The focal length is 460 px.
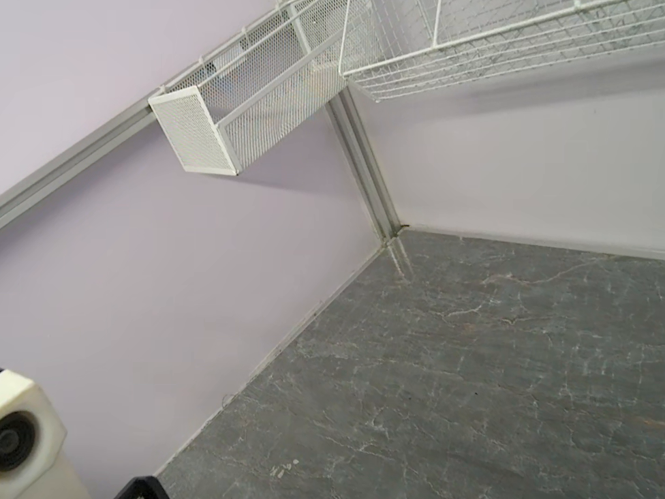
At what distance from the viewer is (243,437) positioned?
1.923 feet

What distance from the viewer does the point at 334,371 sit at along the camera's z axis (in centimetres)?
62.8

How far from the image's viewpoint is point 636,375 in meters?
0.48

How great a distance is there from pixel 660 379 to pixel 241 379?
0.49 meters

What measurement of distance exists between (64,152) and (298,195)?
374mm

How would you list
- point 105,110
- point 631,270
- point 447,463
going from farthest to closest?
1. point 631,270
2. point 105,110
3. point 447,463

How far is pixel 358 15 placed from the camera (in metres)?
0.58

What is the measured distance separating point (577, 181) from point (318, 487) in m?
0.45

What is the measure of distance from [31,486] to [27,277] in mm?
449

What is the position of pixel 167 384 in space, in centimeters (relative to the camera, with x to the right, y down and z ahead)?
(-24.1, 18.4, 62.7)

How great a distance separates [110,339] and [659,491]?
1.854ft

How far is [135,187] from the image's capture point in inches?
23.06

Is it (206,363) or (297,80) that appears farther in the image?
(206,363)

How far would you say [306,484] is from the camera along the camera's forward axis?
499 millimetres

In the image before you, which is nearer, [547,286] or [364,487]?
[364,487]

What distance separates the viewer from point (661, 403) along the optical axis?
1.500ft

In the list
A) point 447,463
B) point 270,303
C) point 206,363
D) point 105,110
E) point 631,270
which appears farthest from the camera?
point 270,303

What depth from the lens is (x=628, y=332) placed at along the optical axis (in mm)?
525

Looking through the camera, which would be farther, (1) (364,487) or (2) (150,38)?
(2) (150,38)

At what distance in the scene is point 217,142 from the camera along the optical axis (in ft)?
1.62

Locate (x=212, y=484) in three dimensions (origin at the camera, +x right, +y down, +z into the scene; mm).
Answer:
(-149, 274, 540)

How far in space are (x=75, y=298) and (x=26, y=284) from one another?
0.206 ft

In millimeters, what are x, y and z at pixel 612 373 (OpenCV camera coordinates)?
(247, 109, 494)
